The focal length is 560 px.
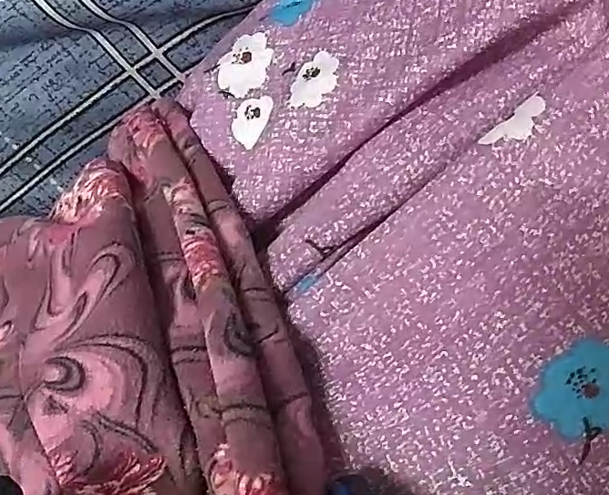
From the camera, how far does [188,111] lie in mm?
218

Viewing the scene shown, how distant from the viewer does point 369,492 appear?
10.3cm

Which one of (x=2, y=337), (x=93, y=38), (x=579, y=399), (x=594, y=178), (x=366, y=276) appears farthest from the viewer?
(x=93, y=38)

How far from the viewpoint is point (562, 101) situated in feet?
0.439

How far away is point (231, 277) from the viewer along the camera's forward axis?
15.5 centimetres

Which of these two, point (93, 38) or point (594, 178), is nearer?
point (594, 178)

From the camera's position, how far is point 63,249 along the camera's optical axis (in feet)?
0.540

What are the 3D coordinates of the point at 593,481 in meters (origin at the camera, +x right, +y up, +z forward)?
(0.057, -0.040, 0.090)

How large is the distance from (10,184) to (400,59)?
202mm

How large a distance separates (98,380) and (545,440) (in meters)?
0.104

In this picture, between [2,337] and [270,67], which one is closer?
[2,337]

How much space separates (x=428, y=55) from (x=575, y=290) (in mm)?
78

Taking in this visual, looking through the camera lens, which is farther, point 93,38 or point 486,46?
point 93,38

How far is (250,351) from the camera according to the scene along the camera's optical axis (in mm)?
134

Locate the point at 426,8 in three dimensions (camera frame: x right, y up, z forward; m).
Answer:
(0.040, 0.073, 0.159)

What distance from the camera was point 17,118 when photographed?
0.238 m

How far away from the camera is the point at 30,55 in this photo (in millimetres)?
226

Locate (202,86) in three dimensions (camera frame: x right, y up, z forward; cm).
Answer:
(-3.6, 6.1, 20.3)

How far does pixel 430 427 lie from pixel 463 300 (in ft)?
0.098

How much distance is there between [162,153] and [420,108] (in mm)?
91

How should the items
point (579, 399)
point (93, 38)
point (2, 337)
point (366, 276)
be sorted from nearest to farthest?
point (579, 399) < point (366, 276) < point (2, 337) < point (93, 38)

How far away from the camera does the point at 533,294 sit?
0.384 ft

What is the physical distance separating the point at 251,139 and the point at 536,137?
0.307ft
